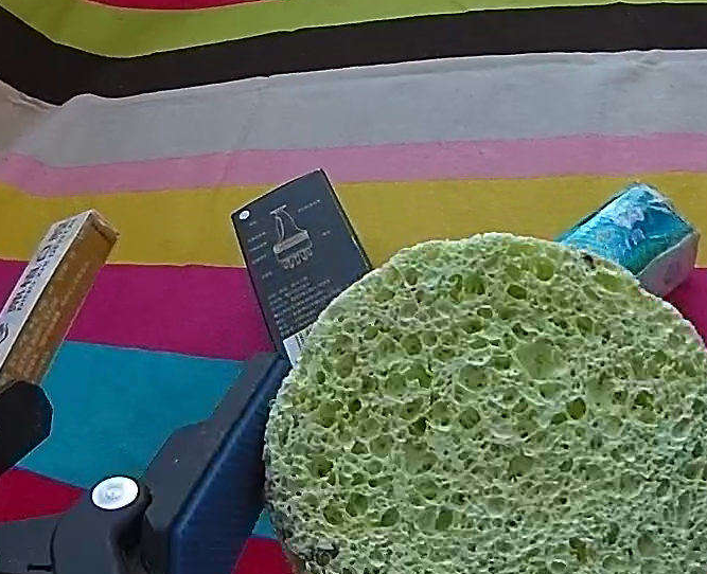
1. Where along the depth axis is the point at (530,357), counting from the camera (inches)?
3.9 in.
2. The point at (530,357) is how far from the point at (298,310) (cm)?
Somewhere around 11.1 cm.
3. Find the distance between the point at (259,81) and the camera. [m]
It's about 0.350 m away.
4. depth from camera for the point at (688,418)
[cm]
The depth is 9.0 cm.
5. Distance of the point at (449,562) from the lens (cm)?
Approximately 8.9 cm.
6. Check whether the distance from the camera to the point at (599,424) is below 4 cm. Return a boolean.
False
